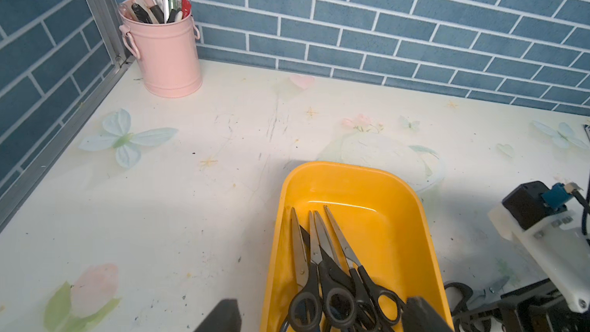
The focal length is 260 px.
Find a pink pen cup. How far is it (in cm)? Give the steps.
Pixel: (161, 46)
Edges: (159, 24), (162, 96)
Size in pixels = sqrt((162 - 159)^2 + (96 - 24)^2) = 72 px
Actual size ≈ 11.0 cm
Depth = focal length * actual size / size in pixels = 260 * 11.0 / 72 = 39.7 cm
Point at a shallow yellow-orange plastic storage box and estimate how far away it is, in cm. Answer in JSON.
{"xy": [374, 203], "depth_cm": 35.7}
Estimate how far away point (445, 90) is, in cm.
63.4
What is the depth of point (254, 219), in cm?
32.7
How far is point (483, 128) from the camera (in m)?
0.546
